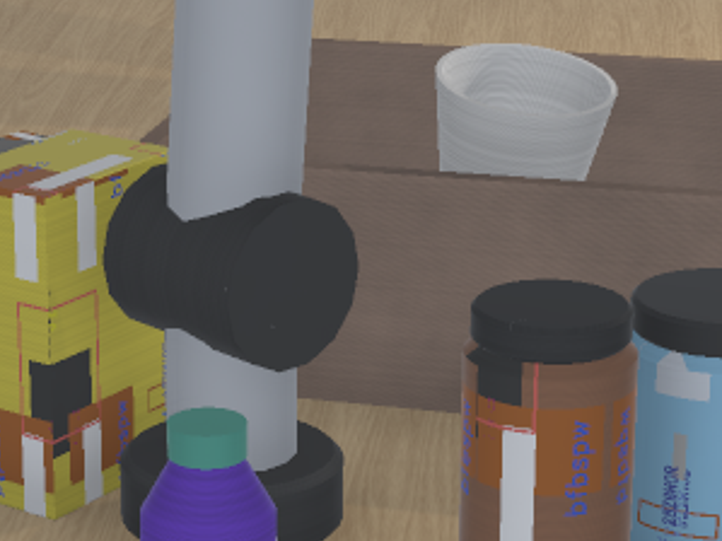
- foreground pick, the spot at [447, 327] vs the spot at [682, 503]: the spot at [682, 503]
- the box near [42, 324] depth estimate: 1208 millimetres
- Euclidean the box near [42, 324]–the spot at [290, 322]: 115 millimetres
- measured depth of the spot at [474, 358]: 1106 millimetres
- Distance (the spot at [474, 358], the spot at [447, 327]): 250 millimetres
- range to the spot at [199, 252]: 1160 millimetres
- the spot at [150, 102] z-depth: 1933 millimetres
